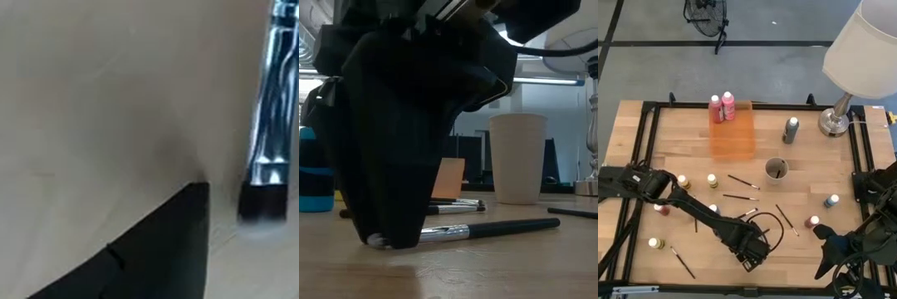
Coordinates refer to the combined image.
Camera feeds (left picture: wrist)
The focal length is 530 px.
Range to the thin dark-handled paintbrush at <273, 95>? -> 9.8 cm
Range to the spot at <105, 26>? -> 9.6 cm
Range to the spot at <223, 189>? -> 10.9 cm
